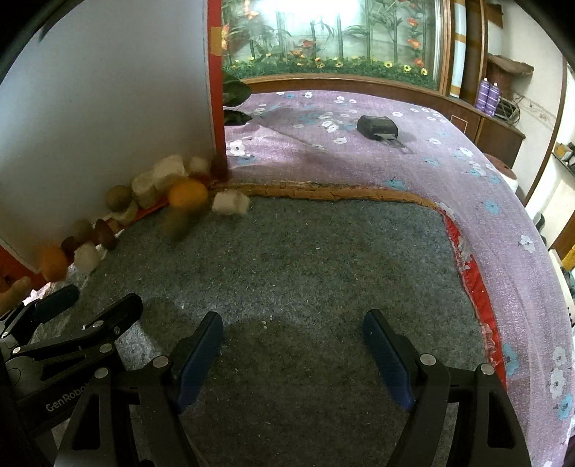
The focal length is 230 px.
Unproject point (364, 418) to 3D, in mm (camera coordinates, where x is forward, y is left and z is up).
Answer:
(76, -37, -87)

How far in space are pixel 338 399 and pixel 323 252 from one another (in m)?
0.091

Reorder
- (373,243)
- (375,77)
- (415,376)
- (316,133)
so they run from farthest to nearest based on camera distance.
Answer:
(375,77), (316,133), (373,243), (415,376)

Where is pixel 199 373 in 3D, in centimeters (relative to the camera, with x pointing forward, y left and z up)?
(7.0, 3.5, -5.3)

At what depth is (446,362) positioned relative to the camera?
86mm

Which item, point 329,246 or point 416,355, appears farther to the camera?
point 329,246

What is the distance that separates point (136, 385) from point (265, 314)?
0.263 feet

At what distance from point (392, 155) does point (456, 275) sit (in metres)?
0.177

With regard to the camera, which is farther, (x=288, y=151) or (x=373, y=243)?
(x=288, y=151)

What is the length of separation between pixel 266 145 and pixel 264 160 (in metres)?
0.020

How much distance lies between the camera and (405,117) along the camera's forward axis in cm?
36.5

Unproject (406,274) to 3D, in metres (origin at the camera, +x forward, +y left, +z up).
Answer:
(0.128, -0.075, -0.025)

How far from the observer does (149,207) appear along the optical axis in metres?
0.186

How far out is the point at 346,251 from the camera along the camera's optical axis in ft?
0.477

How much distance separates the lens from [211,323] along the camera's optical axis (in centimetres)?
9.5

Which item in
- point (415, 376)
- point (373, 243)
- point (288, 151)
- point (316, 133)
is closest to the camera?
point (415, 376)

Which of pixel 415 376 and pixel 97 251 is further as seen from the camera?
pixel 97 251

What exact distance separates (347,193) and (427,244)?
0.242ft

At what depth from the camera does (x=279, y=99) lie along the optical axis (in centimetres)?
46.8

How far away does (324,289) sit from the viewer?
0.128m

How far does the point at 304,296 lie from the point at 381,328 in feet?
0.168

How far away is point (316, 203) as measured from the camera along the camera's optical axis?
0.580 ft

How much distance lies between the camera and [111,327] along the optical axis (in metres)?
0.084
